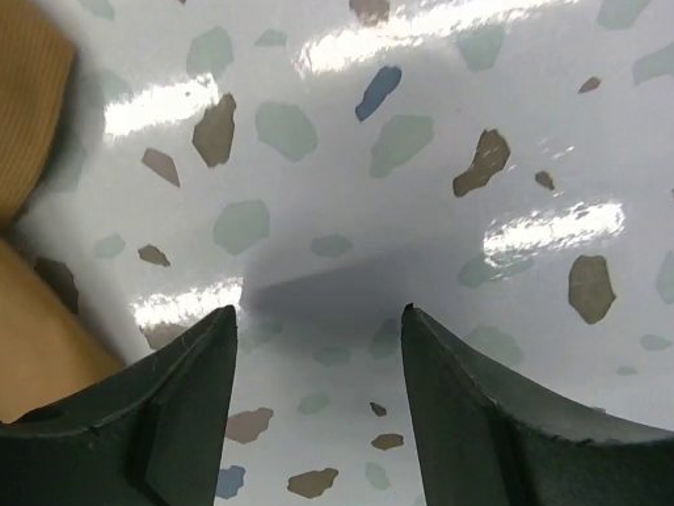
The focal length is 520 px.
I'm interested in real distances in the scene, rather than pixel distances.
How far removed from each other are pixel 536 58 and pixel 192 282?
0.377ft

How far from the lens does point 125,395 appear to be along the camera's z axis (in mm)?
82

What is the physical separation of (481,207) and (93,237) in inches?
4.60

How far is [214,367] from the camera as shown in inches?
4.60

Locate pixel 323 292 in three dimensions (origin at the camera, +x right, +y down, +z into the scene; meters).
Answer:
(-0.004, 0.012, 0.155)

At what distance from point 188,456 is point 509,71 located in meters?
0.117

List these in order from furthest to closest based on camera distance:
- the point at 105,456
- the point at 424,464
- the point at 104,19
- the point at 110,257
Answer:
the point at 110,257, the point at 104,19, the point at 424,464, the point at 105,456

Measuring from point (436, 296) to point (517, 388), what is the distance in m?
0.066

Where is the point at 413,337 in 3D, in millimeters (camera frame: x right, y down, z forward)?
(19, 22, 132)

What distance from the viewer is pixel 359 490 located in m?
0.175

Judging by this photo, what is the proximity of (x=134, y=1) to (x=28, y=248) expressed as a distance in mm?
84

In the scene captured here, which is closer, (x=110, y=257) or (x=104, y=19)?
(x=104, y=19)

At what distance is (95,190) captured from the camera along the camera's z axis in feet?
0.504

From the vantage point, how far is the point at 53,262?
0.533 ft

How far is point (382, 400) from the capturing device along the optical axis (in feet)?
0.537

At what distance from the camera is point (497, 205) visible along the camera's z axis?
0.142m

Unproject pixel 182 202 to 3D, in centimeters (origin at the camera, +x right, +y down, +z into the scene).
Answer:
(-4.6, -1.5, 15.2)

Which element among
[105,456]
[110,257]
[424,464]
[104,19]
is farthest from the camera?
[110,257]

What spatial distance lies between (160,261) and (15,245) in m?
0.050

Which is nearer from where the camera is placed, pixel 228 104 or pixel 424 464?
pixel 424 464

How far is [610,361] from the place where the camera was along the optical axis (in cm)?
15.2

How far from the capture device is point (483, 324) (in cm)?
15.3
